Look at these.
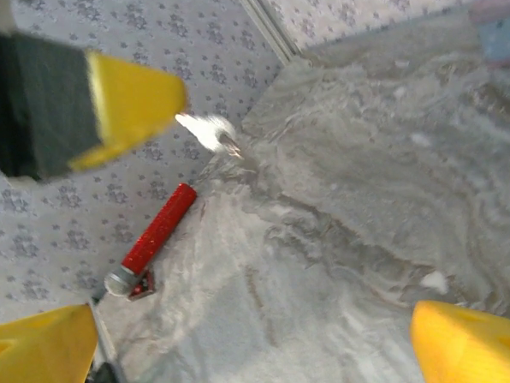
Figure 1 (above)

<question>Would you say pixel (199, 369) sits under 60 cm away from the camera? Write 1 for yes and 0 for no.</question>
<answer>1</answer>
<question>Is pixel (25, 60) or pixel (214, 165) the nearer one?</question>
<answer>Pixel (25, 60) sits closer.</answer>
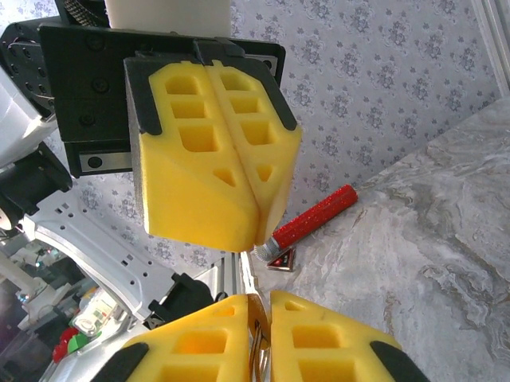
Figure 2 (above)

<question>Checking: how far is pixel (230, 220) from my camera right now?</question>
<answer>Close to 8.1 cm.</answer>
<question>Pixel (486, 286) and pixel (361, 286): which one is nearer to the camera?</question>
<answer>Pixel (486, 286), it seems.</answer>
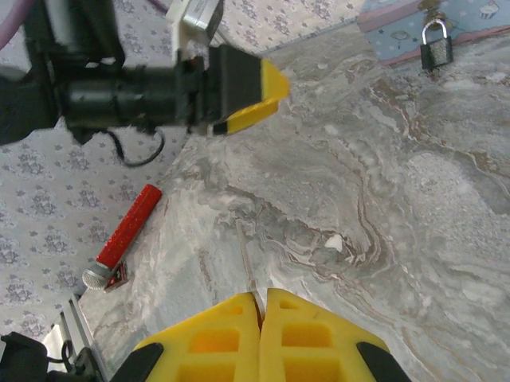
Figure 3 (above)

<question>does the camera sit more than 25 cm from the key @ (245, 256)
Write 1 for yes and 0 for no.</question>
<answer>1</answer>
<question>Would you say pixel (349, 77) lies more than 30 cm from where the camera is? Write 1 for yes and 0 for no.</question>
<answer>1</answer>
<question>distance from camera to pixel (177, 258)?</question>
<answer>About 50.3 cm from the camera.</answer>
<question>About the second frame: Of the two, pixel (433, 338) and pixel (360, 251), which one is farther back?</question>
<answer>Pixel (360, 251) is further away.</answer>
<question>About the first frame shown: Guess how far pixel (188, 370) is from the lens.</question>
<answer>39.0 cm, roughly.</answer>
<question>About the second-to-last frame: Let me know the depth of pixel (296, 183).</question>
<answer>Around 72.3 cm.</answer>
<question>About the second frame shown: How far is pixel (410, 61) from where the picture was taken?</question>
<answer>Depth: 66.3 cm.</answer>
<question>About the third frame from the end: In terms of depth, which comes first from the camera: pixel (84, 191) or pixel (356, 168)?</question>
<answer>Pixel (356, 168), by the look of it.</answer>
